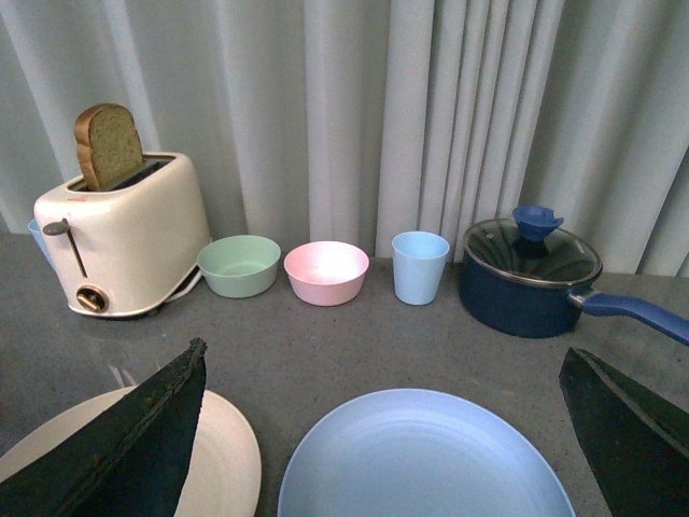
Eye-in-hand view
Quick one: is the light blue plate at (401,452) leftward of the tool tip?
nope
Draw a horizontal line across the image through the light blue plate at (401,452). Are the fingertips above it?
Yep.
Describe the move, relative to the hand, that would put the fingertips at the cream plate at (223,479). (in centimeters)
You'd move 10.9 cm to the left, 26.3 cm down and 14.0 cm forward.
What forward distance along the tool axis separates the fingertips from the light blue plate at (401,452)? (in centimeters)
Around 17.4 cm to go.
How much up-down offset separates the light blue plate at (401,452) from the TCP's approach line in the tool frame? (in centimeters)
Looks like 27.2 cm down.
